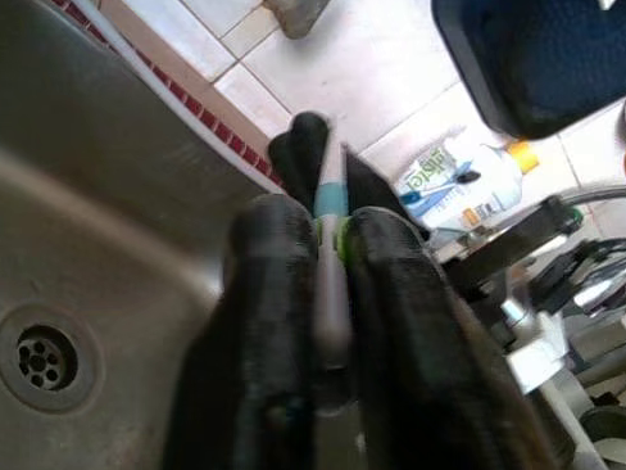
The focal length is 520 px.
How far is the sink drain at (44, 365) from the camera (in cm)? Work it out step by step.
True size ≈ 7.4 cm
Opposite edges: (32, 406), (60, 313)
Size in the image = sqrt((60 - 32)^2 + (406 - 313)^2) = 97 px
Depth = focal length * true size / size in the image = 520 * 7.4 / 97 = 39.7 cm
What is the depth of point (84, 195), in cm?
45.9
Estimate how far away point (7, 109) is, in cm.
38.7
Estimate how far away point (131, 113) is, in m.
0.41
